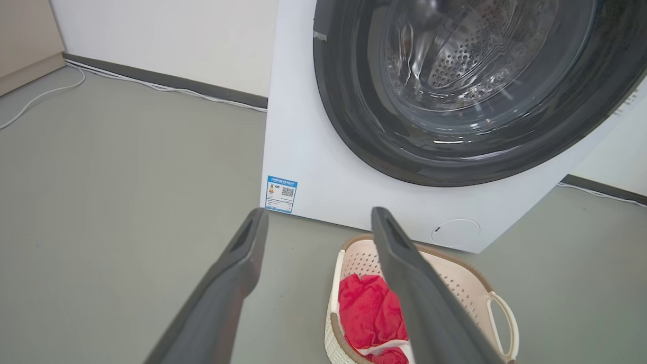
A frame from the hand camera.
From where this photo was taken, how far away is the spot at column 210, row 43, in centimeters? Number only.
115.5
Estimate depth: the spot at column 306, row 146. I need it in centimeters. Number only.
55.7
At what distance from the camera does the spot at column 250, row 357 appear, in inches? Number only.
17.6
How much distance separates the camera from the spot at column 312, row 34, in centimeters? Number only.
42.1
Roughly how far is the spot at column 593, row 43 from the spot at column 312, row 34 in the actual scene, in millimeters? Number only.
430
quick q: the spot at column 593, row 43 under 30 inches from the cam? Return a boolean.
True
